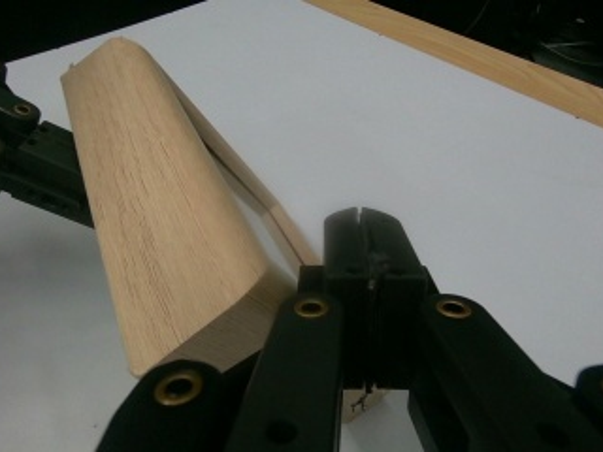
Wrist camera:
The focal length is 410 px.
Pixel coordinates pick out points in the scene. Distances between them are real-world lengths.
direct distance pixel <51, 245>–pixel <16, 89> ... 20.2cm
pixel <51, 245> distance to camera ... 24.0cm
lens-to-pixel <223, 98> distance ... 33.8cm
